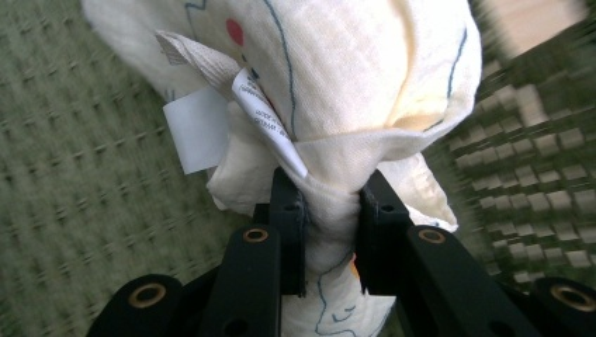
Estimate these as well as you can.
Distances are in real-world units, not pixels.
Q: distance between pixel [354, 72] and pixel [418, 242]? 4.4 cm
How far is pixel [332, 40] from where the picture was taken? 7.4 cm
Pixel [21, 127] or pixel [354, 72], farther from camera? Pixel [21, 127]
